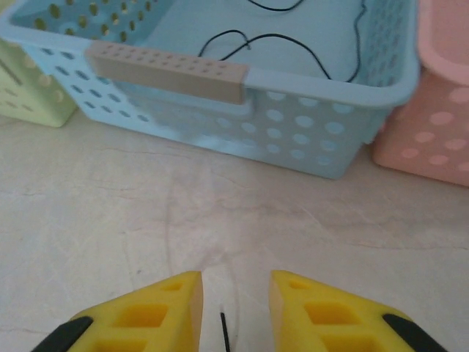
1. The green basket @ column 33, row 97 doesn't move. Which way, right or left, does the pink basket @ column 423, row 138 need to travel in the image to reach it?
Left.
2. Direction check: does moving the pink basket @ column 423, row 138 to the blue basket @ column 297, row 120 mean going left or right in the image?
Left.
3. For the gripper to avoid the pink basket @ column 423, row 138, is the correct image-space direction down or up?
Down.
